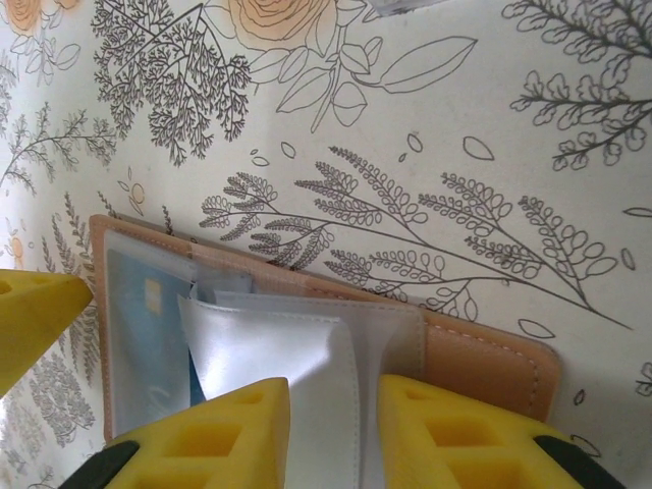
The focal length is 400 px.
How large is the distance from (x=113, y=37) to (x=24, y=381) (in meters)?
0.217

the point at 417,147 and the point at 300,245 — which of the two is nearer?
the point at 417,147

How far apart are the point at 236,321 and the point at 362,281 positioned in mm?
39

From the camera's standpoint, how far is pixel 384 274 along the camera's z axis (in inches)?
3.68

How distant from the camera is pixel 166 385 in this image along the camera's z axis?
13.8 centimetres

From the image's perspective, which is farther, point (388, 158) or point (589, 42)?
point (388, 158)

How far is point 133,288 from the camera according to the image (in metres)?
0.141

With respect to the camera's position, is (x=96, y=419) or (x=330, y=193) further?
(x=96, y=419)

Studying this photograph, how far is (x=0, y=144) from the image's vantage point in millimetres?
208

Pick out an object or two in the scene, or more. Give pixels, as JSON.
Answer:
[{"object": "clear sleeve", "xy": [296, 357]}]

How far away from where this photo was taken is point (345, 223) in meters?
0.097

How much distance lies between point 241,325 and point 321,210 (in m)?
0.040

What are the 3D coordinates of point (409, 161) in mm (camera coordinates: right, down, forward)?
(17, -18, 86)

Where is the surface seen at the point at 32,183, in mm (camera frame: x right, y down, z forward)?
(-146, -30, 194)

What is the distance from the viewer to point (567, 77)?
6.8 centimetres

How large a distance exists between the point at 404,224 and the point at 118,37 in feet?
0.405

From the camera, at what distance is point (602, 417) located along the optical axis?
0.073 m

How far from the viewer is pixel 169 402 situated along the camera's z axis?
139 mm
